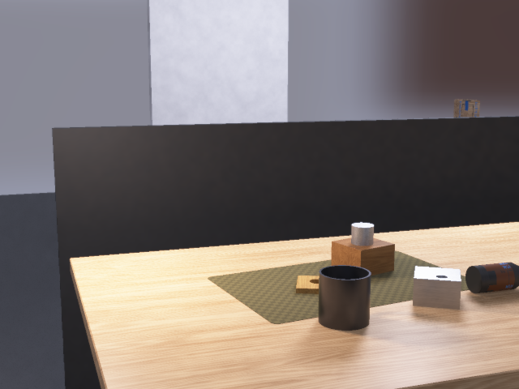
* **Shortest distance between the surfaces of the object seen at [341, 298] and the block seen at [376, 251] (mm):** 162
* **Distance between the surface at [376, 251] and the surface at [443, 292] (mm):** 203
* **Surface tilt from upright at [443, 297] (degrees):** 0
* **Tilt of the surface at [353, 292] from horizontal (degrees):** 90
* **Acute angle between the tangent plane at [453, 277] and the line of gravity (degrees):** 89
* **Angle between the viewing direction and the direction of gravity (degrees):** 79
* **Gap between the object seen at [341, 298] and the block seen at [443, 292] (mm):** 78
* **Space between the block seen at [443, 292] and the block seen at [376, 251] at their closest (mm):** 116
